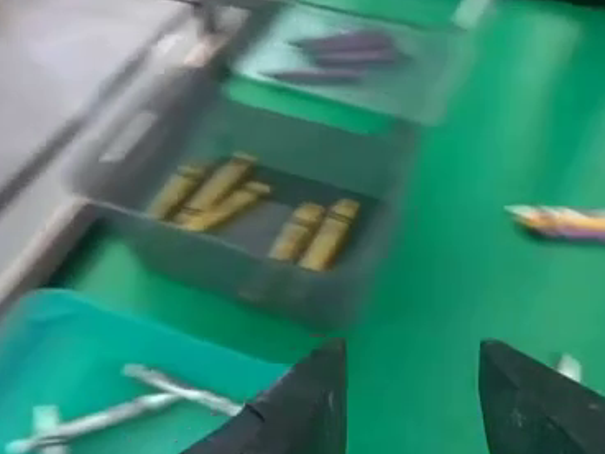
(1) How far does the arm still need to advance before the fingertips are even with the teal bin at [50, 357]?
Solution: Roughly 0.190 m ahead of the tips.
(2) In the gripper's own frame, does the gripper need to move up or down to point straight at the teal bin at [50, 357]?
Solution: Shift down.
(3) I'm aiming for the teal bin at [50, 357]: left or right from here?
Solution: Pretty sure it's left.
